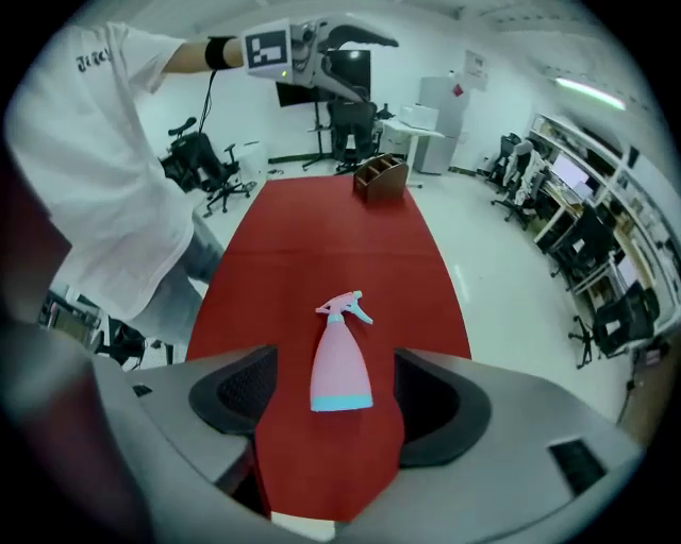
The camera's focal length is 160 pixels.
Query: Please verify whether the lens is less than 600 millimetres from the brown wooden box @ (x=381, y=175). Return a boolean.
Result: True
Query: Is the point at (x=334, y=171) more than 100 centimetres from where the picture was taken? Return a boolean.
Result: True
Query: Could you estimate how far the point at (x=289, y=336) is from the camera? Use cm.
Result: 29.0 centimetres.
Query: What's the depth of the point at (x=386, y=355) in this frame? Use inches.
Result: 10.5 inches.
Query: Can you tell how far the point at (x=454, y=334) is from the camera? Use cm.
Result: 27.7 centimetres.
